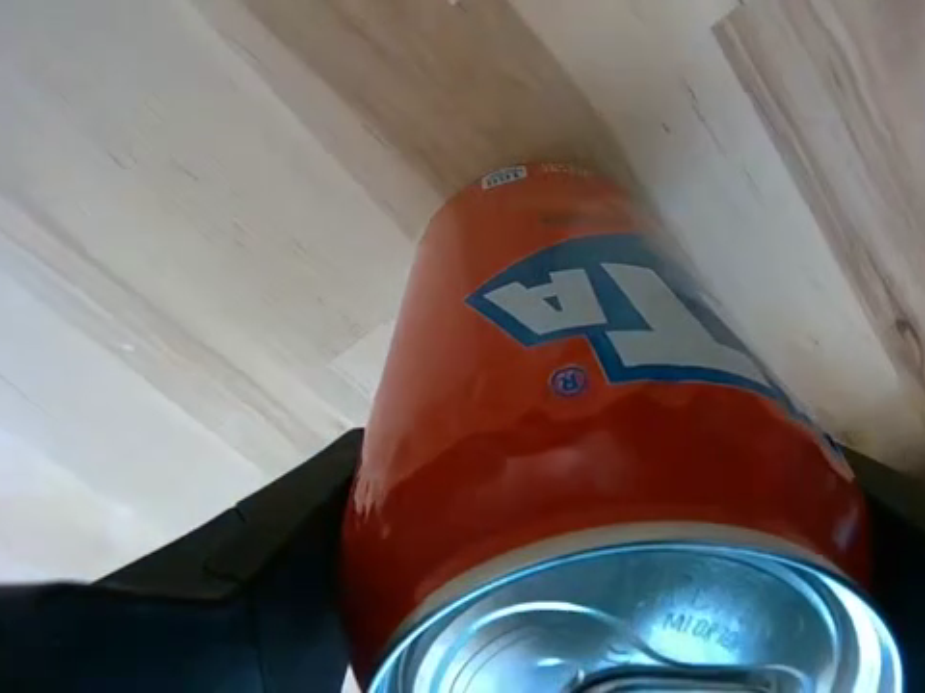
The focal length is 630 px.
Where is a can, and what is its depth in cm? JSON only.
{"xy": [607, 538], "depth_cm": 6.0}
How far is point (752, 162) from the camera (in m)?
0.160
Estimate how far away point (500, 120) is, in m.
0.151
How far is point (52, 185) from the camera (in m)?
0.152
